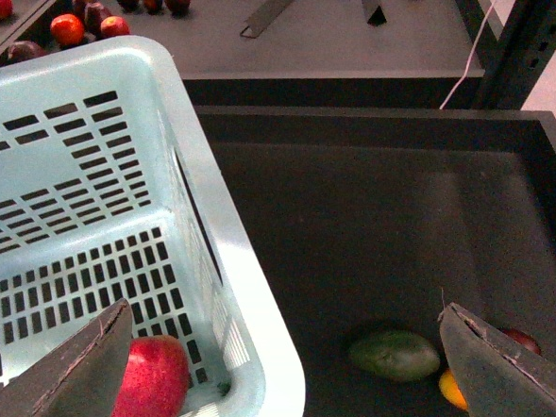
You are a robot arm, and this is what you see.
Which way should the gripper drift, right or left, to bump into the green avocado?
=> right
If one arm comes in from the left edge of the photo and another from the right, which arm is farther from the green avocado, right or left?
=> left
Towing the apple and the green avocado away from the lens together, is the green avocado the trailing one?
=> no
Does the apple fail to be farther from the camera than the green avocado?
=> yes
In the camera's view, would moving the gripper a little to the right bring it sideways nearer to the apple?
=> no
